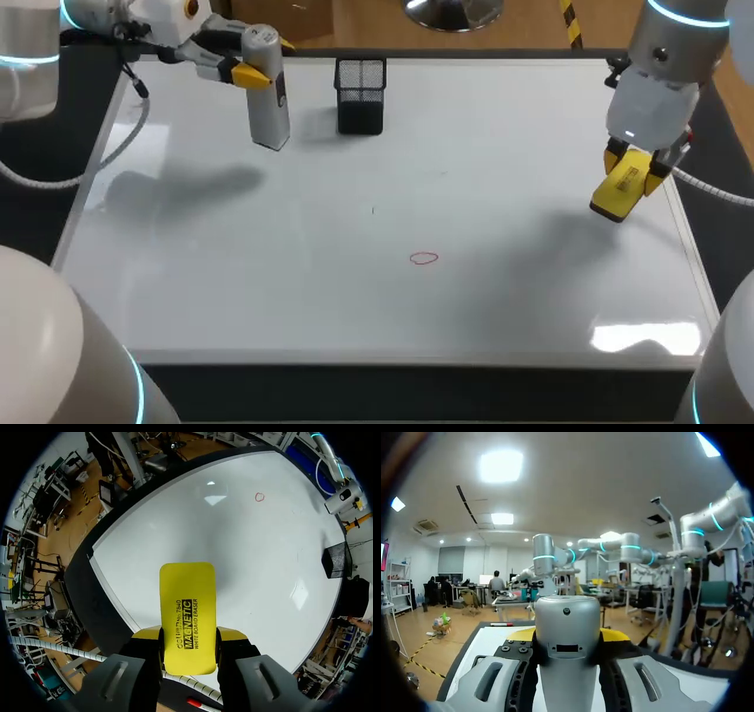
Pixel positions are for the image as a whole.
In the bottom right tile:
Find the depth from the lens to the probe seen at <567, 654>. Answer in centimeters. Depth: 7.1 centimeters.
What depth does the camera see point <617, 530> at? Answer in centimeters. Somewhere near 361.1 centimeters.
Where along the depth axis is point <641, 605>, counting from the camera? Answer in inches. Its depth is about 96.0 inches.
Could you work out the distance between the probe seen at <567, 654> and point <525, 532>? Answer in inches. I'd say 163.2 inches.
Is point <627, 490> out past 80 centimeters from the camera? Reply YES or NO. YES
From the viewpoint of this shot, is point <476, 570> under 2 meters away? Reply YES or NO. NO
